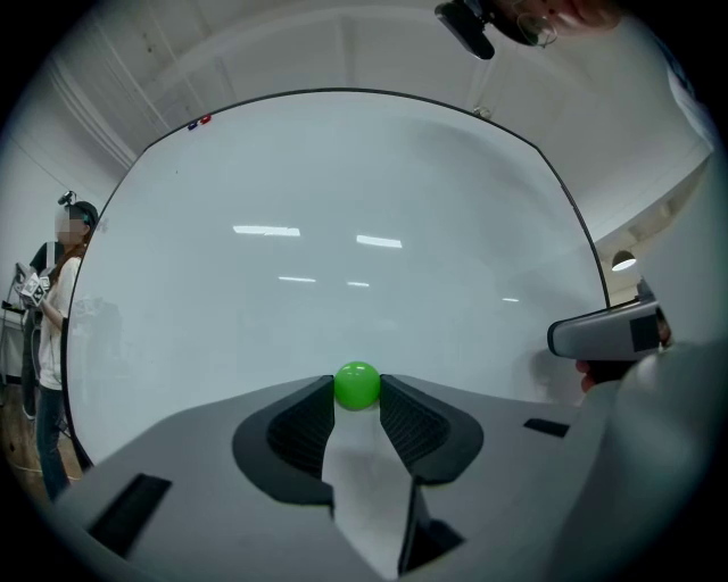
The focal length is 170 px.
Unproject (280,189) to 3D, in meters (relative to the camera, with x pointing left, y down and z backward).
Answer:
(0.082, -0.101, -0.147)

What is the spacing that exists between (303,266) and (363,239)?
5.3 centimetres

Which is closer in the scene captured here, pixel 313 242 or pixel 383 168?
pixel 313 242

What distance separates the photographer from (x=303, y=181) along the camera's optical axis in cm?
15.0

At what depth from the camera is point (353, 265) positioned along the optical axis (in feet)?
0.428

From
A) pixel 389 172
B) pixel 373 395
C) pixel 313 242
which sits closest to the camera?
pixel 373 395

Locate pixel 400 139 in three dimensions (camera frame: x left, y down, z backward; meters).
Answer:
(-0.049, -0.198, -0.178)

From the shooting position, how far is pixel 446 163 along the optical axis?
17.1 centimetres

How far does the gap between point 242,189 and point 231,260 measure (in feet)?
0.287

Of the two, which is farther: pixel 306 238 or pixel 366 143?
pixel 366 143

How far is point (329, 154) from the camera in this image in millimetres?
163

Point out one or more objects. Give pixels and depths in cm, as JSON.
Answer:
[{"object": "small round green magnet", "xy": [358, 385], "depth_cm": 11.3}, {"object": "whiteboard", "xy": [342, 229], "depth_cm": 13.8}]

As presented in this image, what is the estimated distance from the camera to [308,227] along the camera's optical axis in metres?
0.137

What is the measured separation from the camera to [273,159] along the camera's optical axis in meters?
0.159

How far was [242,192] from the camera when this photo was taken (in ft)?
0.476

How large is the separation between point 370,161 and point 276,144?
5.03 inches

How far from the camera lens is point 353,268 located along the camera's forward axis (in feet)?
0.426

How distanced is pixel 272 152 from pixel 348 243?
168 mm
